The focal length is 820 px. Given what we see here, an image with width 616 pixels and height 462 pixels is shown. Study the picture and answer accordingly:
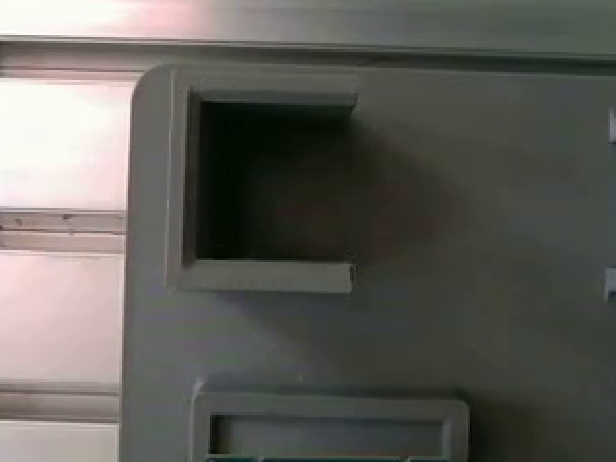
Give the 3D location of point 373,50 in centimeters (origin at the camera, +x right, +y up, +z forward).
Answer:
(1.5, 4.2, 19.0)

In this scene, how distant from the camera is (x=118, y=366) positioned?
18.9 centimetres

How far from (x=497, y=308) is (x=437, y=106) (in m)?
0.047

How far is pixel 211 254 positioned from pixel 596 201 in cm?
8.7

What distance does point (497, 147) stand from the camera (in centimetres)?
18.5

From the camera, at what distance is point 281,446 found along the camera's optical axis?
172mm

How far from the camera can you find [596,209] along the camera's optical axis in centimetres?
18.5

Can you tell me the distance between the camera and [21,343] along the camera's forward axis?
0.618ft

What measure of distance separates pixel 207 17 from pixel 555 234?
9.3 cm

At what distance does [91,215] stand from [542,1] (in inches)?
4.57

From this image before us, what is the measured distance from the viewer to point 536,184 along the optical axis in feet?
0.607

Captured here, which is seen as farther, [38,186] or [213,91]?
[38,186]

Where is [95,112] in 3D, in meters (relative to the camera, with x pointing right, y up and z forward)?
(-0.049, 0.028, 0.188)

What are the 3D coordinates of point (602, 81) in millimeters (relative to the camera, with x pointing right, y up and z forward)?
(66, 34, 186)

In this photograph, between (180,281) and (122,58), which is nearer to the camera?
(180,281)

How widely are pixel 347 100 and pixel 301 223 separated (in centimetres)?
3.9

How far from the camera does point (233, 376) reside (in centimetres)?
18.2

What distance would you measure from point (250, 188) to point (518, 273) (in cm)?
6.3

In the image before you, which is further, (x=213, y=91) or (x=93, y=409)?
(x=93, y=409)

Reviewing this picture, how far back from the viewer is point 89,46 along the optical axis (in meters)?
0.190

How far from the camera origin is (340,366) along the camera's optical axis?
18.3 centimetres
